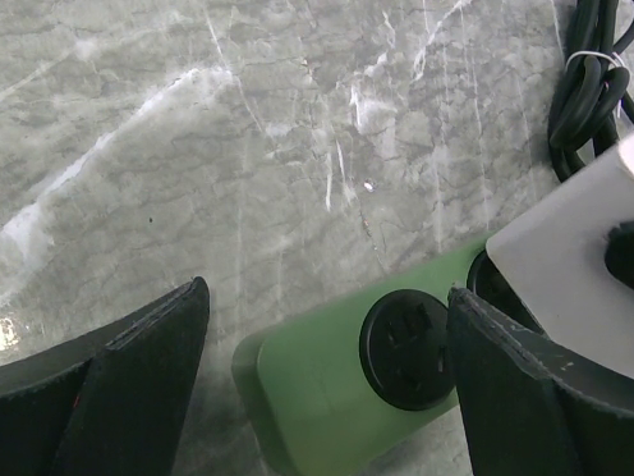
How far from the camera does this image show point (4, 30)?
0.160 metres

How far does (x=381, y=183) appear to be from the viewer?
208mm

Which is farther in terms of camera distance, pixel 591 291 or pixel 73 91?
pixel 73 91

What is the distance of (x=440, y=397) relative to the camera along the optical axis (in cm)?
15.0

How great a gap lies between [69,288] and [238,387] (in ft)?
0.189

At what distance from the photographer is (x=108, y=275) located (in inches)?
6.04

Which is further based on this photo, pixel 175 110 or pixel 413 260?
pixel 413 260

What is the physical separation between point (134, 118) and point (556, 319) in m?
0.148

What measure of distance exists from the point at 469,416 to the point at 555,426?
0.173 ft

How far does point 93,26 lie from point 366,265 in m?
0.127

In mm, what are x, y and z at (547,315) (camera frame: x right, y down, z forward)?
(68, 23, 144)

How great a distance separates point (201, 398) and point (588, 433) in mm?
119

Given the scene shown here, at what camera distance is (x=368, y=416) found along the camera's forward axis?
5.61 inches

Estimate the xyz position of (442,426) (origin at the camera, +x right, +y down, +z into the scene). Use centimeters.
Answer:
(4.8, 7.2, 18.9)

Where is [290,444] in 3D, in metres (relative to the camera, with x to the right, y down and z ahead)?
(-0.007, 0.055, 0.133)

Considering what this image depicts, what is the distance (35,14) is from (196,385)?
13.0 cm

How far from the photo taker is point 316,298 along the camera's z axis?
18.1 centimetres

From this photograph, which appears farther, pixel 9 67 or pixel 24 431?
pixel 9 67

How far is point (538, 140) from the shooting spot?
26.3 centimetres

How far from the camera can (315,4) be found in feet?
0.720

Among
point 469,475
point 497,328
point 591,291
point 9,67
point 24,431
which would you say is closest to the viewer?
point 24,431

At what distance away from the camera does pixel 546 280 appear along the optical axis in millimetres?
140

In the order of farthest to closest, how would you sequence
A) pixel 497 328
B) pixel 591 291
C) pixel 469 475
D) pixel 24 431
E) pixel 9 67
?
pixel 469 475
pixel 9 67
pixel 591 291
pixel 497 328
pixel 24 431
